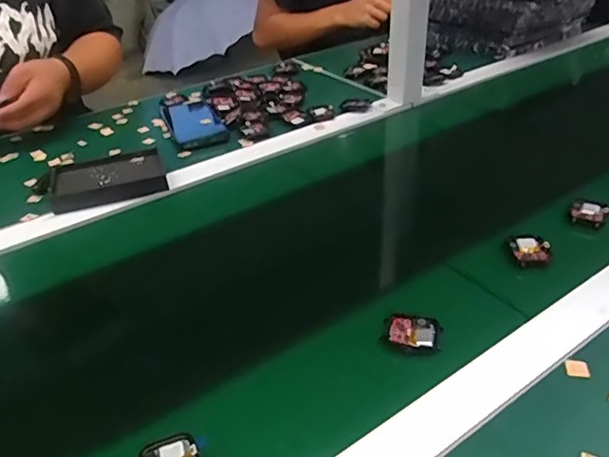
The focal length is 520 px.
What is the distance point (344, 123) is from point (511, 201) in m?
0.831

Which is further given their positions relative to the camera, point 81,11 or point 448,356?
point 81,11

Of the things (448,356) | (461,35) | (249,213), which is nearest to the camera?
(448,356)

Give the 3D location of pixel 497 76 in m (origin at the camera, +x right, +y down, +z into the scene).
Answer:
(0.375, -0.295, 1.018)

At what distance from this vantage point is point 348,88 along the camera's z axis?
96.1cm

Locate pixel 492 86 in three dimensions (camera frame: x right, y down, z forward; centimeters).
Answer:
(38.2, -28.7, 106.1)

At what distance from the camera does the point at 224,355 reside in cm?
73.1

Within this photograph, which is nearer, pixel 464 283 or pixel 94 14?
pixel 464 283

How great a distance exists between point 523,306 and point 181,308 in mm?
461

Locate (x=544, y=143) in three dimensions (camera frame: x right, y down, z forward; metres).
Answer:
(0.590, -0.210, 1.288)

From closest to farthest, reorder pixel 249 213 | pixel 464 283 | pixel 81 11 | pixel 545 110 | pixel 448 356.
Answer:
pixel 448 356 < pixel 464 283 < pixel 249 213 < pixel 81 11 < pixel 545 110

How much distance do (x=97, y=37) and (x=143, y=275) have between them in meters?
0.548

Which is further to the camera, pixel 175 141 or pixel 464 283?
pixel 175 141

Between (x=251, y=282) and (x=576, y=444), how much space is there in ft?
1.527

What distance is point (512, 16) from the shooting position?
39.85 inches

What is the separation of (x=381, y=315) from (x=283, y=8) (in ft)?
3.678

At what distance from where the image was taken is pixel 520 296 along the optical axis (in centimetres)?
47.7

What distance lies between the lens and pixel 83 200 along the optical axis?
631mm

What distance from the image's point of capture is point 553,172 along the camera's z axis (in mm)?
1318

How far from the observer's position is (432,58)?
1.057 meters

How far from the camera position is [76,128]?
842 mm

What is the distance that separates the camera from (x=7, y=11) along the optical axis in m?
0.831

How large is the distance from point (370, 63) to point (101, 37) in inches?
20.63
